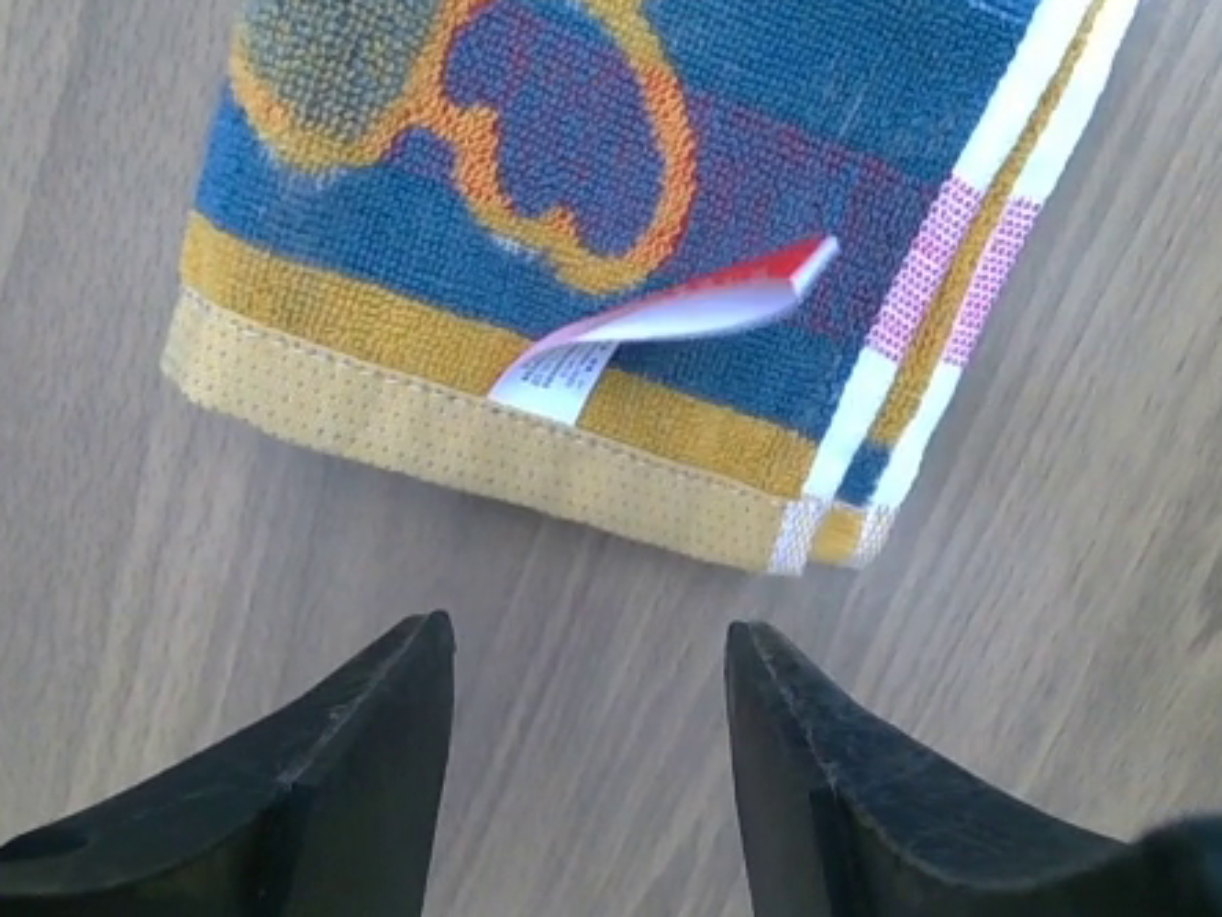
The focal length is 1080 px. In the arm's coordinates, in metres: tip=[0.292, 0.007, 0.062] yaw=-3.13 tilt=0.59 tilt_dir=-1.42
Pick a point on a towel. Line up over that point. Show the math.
Towel: pixel (551, 83)
Going straight down, the gripper lands at: (617, 543)
Error right in the picture ≈ -0.009 m
Error up in the picture ≈ 0.075 m
Picture right, in the arm's axes = (cos(yaw), sin(yaw)) = (cos(-3.13), sin(-3.13)) = (-1.000, -0.012)
Picture up, in the arm's axes = (-sin(yaw), cos(yaw)) = (0.012, -1.000)
Move = error right × picture right + error up × picture up = -0.009 × (-1.000, -0.012) + 0.075 × (0.012, -1.000) = (0.010, -0.075) m
New position = tip + move = (0.292, 0.007) + (0.010, -0.075) = (0.302, -0.068) m
Length of the move = √(0.010² + (-0.075)²) = 0.076 m
Already lined up (within 0.02 m)? 0.076 ≥ 0.02, so no
